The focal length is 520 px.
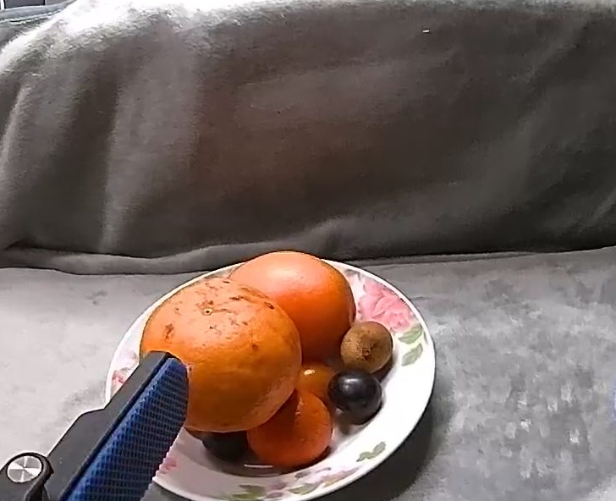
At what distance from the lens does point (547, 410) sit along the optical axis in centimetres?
24.9

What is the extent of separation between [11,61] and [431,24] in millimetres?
311

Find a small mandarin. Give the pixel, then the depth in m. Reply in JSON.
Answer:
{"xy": [293, 429], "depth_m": 0.232}

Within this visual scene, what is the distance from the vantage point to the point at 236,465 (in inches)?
9.66

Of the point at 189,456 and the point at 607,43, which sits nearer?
the point at 189,456

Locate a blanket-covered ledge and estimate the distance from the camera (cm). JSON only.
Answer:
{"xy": [312, 118], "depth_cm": 33.5}

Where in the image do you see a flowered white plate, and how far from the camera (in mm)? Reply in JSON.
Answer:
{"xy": [411, 374], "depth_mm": 261}

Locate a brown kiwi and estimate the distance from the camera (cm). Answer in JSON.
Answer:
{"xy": [367, 344], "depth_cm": 26.6}

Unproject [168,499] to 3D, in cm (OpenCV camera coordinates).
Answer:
(-7.5, 12.7, 23.9)

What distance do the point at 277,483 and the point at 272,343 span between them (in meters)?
0.067

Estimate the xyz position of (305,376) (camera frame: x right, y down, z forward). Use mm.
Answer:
(-3, 65, 268)

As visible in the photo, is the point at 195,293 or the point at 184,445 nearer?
the point at 195,293

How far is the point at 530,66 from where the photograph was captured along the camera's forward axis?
0.975ft

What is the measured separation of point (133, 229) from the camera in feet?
1.337

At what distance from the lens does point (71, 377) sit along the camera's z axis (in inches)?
12.57

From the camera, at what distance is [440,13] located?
29.0cm

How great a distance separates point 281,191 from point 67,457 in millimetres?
301

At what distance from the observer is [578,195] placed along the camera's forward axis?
340 mm

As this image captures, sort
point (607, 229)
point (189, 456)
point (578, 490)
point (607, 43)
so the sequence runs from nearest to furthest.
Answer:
point (578, 490) → point (189, 456) → point (607, 43) → point (607, 229)

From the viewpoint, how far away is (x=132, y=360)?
0.951ft

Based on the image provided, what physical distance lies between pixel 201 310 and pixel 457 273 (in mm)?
204
